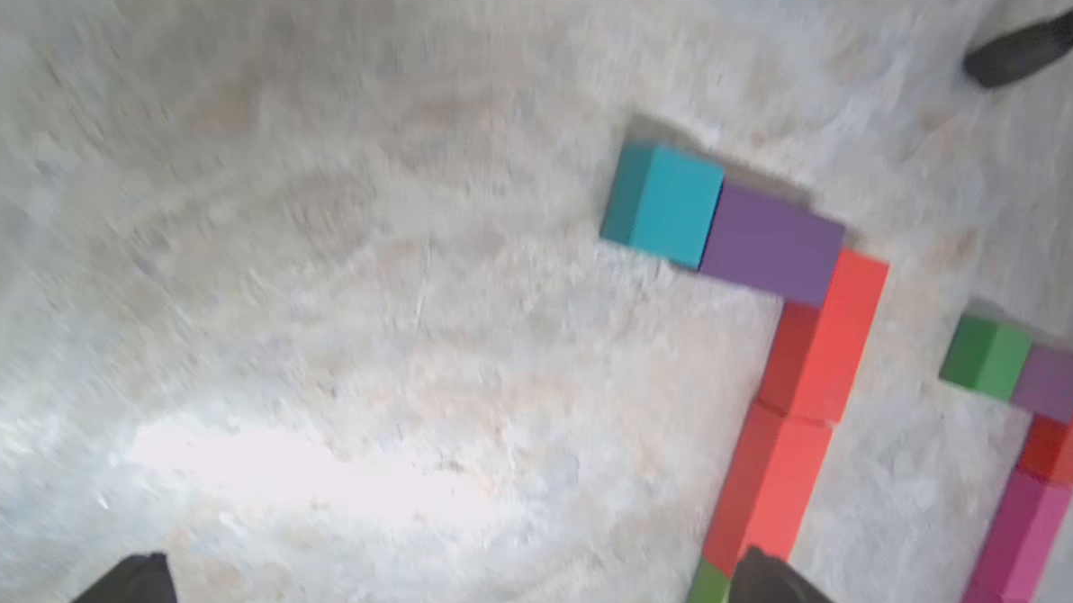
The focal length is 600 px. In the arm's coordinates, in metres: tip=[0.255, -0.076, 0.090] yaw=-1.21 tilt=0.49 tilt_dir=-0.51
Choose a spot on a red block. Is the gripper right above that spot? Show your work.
Red block: at (823, 335)
Where the gripper would land: (350, 385)
Offset right in the image: about 0.164 m
Offset up in the image: about -0.003 m
Image right, in the arm's axes = (cos(yaw), sin(yaw)) = (cos(-1.21), sin(-1.21)) = (0.353, -0.936)
Image up, in the arm's axes = (-sin(yaw), cos(yaw)) = (0.936, 0.353)
Move = offset right * image right + offset up * image up = 0.164 * (0.353, -0.936) + (-0.003) * (0.936, 0.353) = (0.055, -0.155) m
Target = tip + move = (0.255, -0.076) + (0.055, -0.155) = (0.310, -0.231) m
Length of the move = sqrt(0.055^2 + (-0.155)^2) = 0.164 m
Lined up (within 0.02 m)? 0.164 >= 0.02, so no
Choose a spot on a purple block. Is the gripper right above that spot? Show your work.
Purple block: at (775, 248)
Where the gripper would land: (350, 385)
Offset right in the image: about 0.136 m
Offset up in the image: about 0.028 m
Image right, in the arm's axes = (cos(yaw), sin(yaw)) = (cos(-1.21), sin(-1.21)) = (0.353, -0.936)
Image up, in the arm's axes = (-sin(yaw), cos(yaw)) = (0.936, 0.353)
Move = offset right * image right + offset up * image up = 0.136 * (0.353, -0.936) + 0.028 * (0.936, 0.353) = (0.074, -0.117) m
Target = tip + move = (0.255, -0.076) + (0.074, -0.117) = (0.329, -0.193) m
Length of the move = sqrt(0.074^2 + (-0.117)^2) = 0.138 m
Lined up (within 0.02 m)? 0.138 >= 0.02, so no
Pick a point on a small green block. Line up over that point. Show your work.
Small green block: at (708, 598)
Where the gripper would land: (350, 385)
Offset right in the image: about 0.129 m
Offset up in the image: about -0.096 m
Image right, in the arm's axes = (cos(yaw), sin(yaw)) = (cos(-1.21), sin(-1.21)) = (0.353, -0.936)
Image up, in the arm's axes = (-sin(yaw), cos(yaw)) = (0.936, 0.353)
Move = offset right * image right + offset up * image up = 0.129 * (0.353, -0.936) + (-0.096) * (0.936, 0.353) = (-0.044, -0.155) m
Target = tip + move = (0.255, -0.076) + (-0.044, -0.155) = (0.211, -0.231) m
Length of the move = sqrt((-0.044)^2 + (-0.155)^2) = 0.161 m
Lined up to begin with (within 0.02 m)? 0.161 >= 0.02, so no
